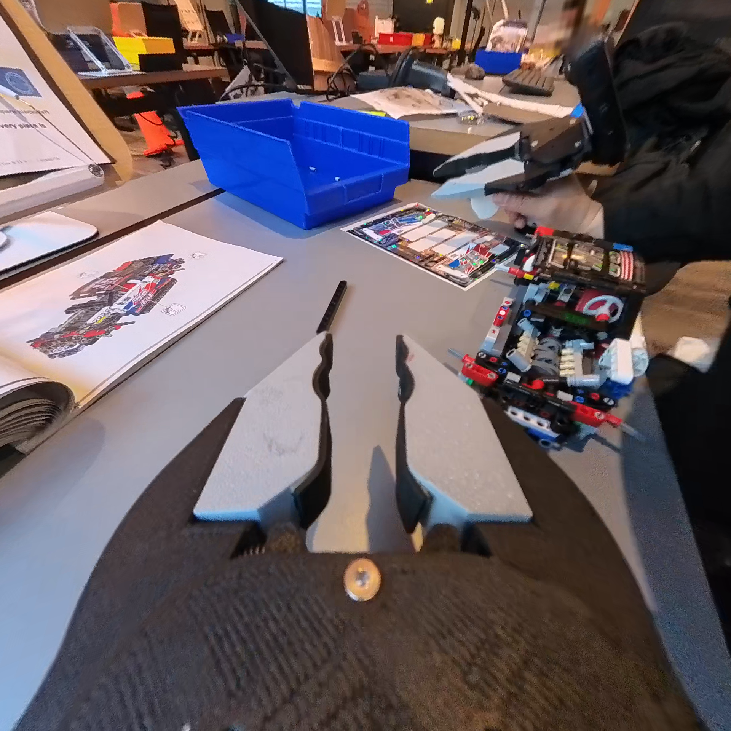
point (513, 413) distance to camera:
20 cm.
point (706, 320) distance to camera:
145 cm.
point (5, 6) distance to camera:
30 cm.
